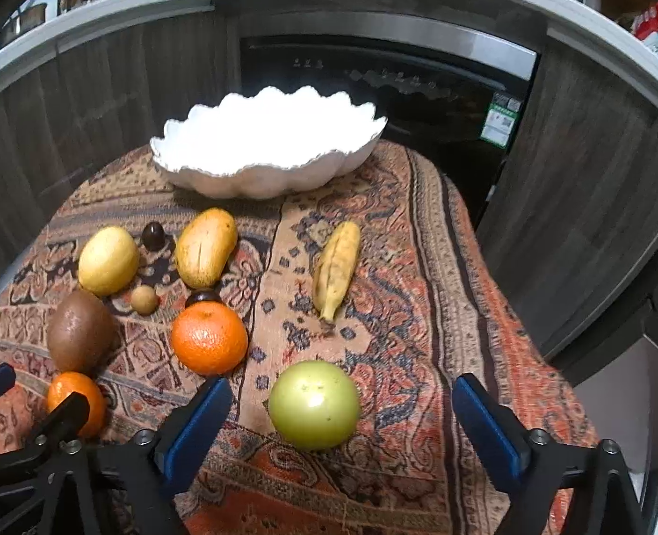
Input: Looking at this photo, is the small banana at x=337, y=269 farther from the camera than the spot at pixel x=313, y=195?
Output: No
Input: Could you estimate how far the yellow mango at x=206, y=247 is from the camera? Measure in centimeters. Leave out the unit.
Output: 21.0
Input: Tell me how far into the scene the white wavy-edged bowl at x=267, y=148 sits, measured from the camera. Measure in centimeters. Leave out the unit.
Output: 38.8
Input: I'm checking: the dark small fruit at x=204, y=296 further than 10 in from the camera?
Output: No
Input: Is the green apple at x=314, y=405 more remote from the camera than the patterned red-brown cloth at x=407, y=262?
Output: No
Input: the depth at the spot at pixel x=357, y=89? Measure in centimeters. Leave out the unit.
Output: 45.4
